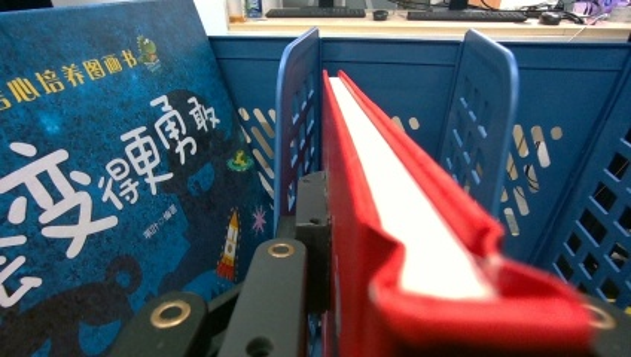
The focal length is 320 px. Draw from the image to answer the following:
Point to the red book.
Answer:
(387,216)

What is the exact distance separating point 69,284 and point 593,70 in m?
0.256

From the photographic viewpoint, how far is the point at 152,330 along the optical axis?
0.058 meters

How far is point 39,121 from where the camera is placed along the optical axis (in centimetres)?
10.6

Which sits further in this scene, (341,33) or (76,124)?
(341,33)

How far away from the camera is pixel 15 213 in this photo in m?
0.097

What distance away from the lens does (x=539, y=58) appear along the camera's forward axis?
0.559ft

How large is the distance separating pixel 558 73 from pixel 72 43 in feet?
0.746

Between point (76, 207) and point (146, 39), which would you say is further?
point (146, 39)

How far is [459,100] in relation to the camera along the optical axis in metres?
0.173

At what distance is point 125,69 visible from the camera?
0.455 feet

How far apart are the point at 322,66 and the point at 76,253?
15.2 centimetres

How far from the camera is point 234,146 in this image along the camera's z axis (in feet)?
0.693

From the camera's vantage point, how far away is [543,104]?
0.182 m

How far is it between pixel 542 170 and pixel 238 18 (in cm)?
132.8

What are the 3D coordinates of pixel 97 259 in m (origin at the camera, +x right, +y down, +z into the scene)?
(-0.081, 0.030, 0.120)

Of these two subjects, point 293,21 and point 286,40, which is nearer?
point 286,40

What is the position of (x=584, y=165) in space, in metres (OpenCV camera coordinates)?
(0.160, -0.008, 0.190)
